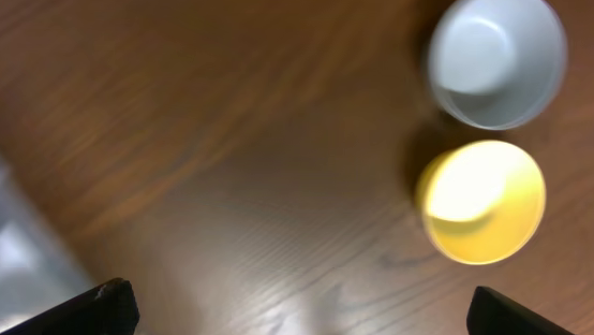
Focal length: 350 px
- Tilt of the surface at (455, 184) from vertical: 88 deg
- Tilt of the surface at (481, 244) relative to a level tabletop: 50 deg
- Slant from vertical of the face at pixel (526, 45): 23 deg
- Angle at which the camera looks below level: 81 deg
